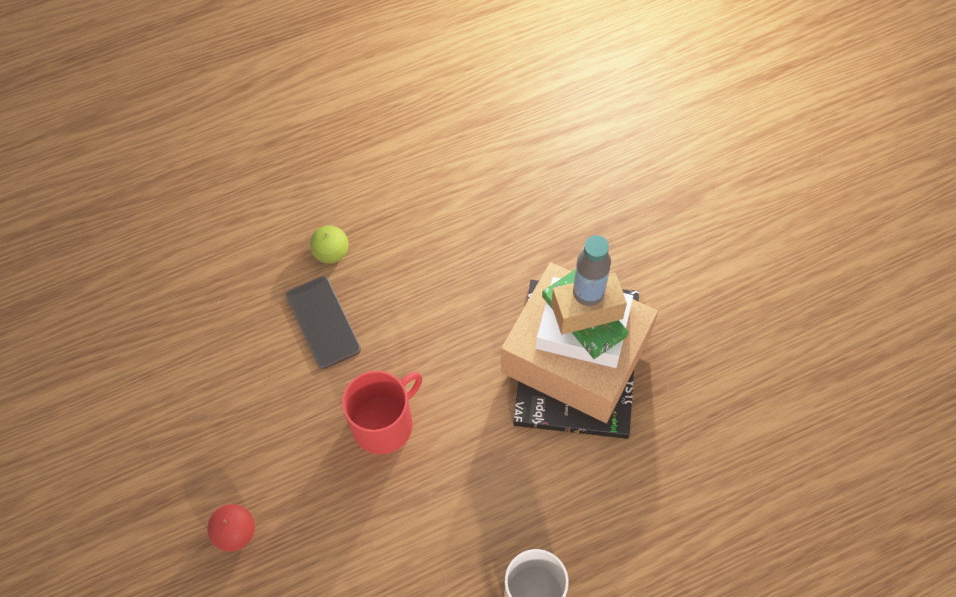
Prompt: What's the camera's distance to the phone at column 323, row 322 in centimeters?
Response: ~161 cm

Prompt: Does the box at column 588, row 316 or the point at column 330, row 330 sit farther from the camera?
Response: The point at column 330, row 330

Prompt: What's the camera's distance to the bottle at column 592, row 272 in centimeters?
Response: ~130 cm

